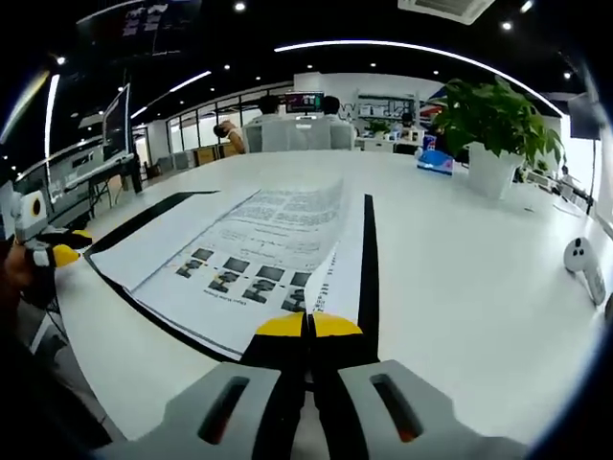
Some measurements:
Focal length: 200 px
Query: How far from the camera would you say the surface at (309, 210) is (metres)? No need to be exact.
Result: 0.27 m
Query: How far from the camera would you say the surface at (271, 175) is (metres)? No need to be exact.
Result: 0.53 m
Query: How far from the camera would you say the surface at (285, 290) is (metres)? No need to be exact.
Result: 0.14 m
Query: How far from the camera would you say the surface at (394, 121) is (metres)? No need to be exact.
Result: 4.12 m
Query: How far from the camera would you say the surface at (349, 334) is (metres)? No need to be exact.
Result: 0.08 m
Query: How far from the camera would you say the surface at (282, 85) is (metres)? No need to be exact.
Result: 4.63 m
